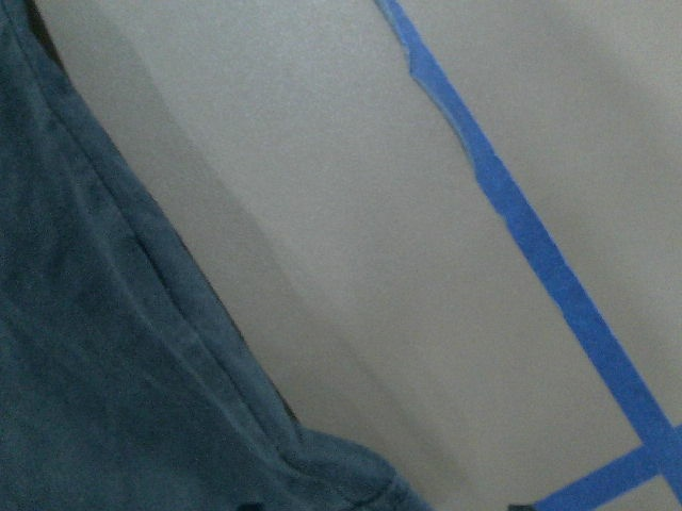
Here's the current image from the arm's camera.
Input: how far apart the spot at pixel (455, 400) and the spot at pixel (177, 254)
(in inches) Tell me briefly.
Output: Going straight from the spot at pixel (455, 400) to the spot at pixel (177, 254) covers 4.1 in.
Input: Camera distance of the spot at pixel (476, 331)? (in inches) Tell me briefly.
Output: The camera is separated from the spot at pixel (476, 331) by 6.2 in.
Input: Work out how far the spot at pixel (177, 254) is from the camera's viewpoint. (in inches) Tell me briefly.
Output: The estimated depth of the spot at pixel (177, 254) from the camera is 6.6 in.
